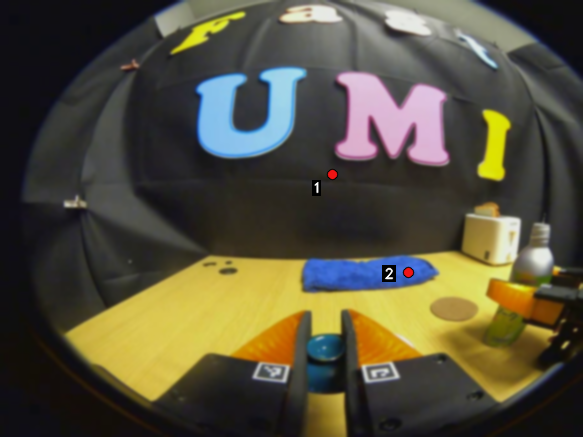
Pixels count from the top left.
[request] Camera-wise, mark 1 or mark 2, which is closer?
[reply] mark 2
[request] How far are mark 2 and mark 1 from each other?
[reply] ~36.7 centimeters
